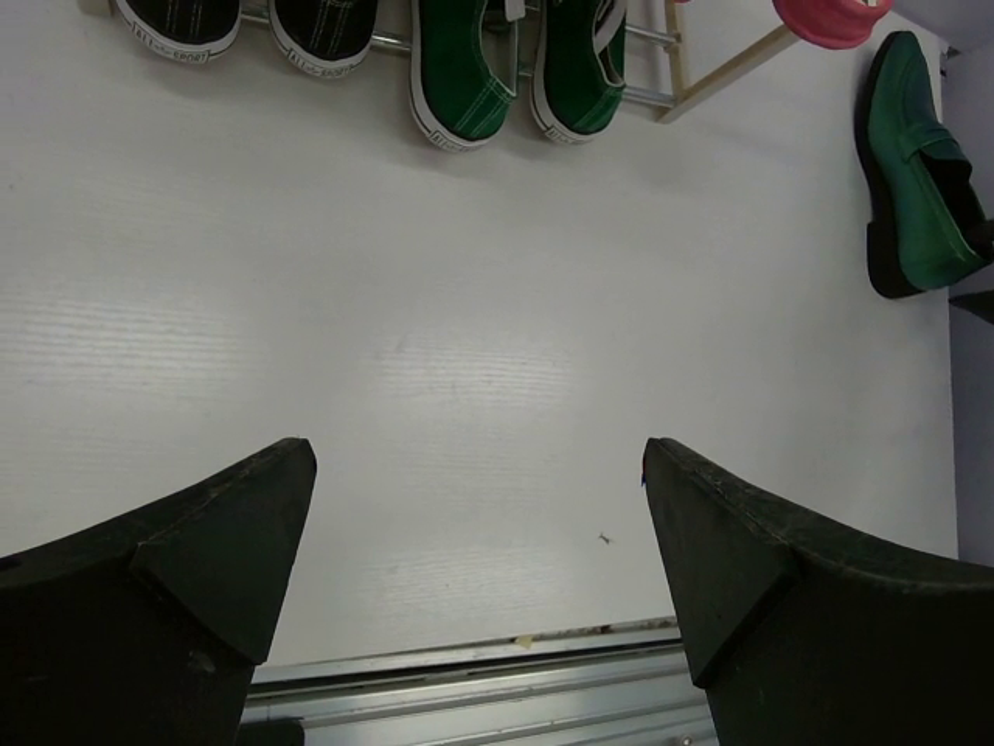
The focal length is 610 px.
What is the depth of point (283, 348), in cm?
40.7
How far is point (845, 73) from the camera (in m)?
0.702
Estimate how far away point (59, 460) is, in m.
0.348
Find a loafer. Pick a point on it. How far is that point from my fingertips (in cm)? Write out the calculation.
Where the fingertips would meet: at (477, 448), depth: about 14.9 cm
Loafer: at (929, 232), depth: about 63.7 cm
Forward = object depth - fingertip depth = 63.7 - 14.9 = 48.8 cm
Right of the fingertips: about 46.0 cm
Down from the fingertips: about -17.4 cm
Distance = sqrt(forward^2 + right^2 + down^2) = sqrt(48.8^2 + 46.0^2 + (-17.4)^2) = 69.3 cm
